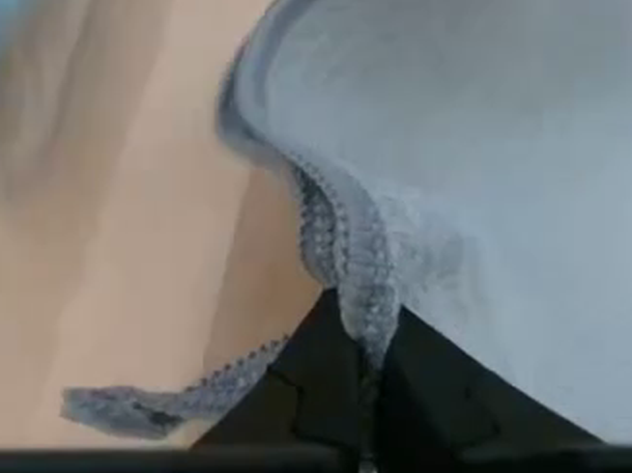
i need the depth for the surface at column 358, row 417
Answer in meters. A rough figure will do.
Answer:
Approximately 0.07 m.
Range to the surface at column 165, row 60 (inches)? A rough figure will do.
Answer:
Approximately 9 in.
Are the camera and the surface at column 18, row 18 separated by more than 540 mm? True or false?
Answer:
False.
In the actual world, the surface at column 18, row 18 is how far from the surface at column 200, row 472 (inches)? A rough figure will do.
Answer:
Approximately 9 in.
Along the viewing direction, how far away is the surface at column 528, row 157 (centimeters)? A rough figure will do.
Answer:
Approximately 26 cm.
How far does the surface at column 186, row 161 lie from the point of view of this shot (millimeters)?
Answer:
Approximately 227 mm.
